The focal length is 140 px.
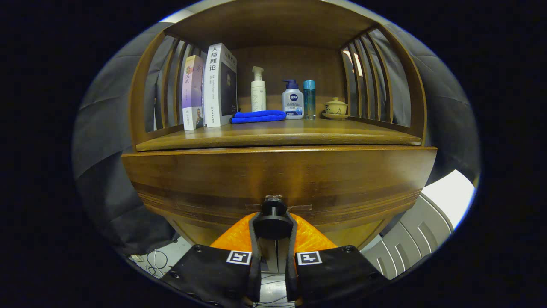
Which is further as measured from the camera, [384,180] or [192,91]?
[192,91]

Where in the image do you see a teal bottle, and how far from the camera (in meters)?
(309, 98), 0.373 meters

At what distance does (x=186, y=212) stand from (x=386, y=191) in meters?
0.292

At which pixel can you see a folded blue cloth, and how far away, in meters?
[258,114], 0.329 meters

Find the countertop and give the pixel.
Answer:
(277,135)

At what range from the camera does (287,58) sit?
40.1cm

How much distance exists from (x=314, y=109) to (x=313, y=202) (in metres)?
0.340

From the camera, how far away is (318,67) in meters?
0.411

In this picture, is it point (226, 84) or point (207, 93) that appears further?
point (226, 84)

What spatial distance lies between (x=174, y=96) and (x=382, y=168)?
1.532 ft

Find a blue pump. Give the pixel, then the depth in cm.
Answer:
(292, 100), 36.2 cm

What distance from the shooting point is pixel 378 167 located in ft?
0.437

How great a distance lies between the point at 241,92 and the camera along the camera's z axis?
1.466 ft

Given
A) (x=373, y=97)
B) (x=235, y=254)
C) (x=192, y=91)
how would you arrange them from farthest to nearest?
(x=373, y=97)
(x=192, y=91)
(x=235, y=254)

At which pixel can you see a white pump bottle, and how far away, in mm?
[258,90], 356 mm

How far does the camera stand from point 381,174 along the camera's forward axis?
0.137m

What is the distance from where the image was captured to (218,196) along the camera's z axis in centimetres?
15.1

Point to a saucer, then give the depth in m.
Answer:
(336, 117), 0.390 m

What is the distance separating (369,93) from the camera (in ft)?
0.966

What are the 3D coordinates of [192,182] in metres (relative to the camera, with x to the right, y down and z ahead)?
(-0.101, 0.031, 0.145)

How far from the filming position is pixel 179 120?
0.985 ft

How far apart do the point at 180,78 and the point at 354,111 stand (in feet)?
1.862

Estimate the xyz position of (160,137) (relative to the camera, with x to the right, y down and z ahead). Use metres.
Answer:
(-0.246, -0.054, 0.217)
